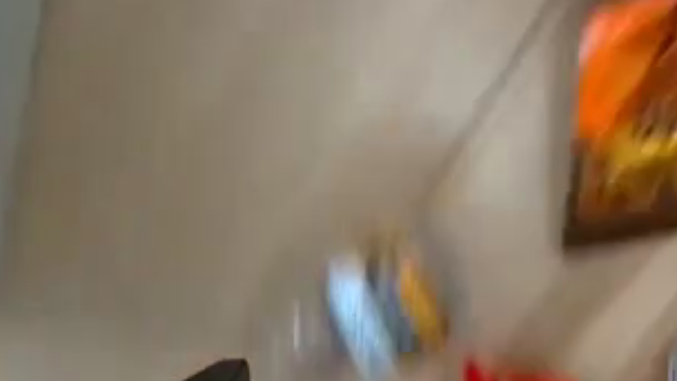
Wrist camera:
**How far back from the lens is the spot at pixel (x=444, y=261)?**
The depth is 0.244 meters.

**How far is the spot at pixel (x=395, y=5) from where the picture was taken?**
The depth is 0.233 meters.

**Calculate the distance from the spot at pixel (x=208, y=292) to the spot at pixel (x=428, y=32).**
Estimated: 0.111 meters.

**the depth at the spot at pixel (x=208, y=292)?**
That's 0.242 meters.

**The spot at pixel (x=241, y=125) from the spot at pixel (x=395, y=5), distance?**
Approximately 0.061 meters.

